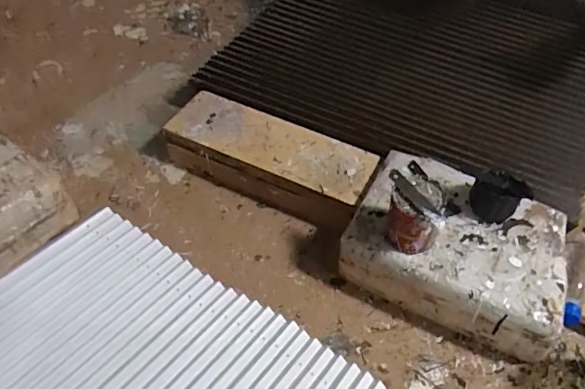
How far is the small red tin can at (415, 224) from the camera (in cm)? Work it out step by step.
Edge pixels: (390, 195), (436, 236)
Real size: about 7.3 cm
Size in pixels = sqrt((436 - 390)^2 + (236 - 195)^2) = 62 px
Focal length: about 470 px
Depth = focal length * real size / size in pixels = 470 * 7.3 / 62 = 55.3 cm
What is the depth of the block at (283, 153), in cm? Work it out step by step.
Edge pixels: (169, 119), (360, 197)
Real size: about 30.7 cm
Size in pixels = sqrt((360 - 169)^2 + (197 - 119)^2) = 206 px
Depth = focal length * real size / size in pixels = 470 * 30.7 / 206 = 70.0 cm
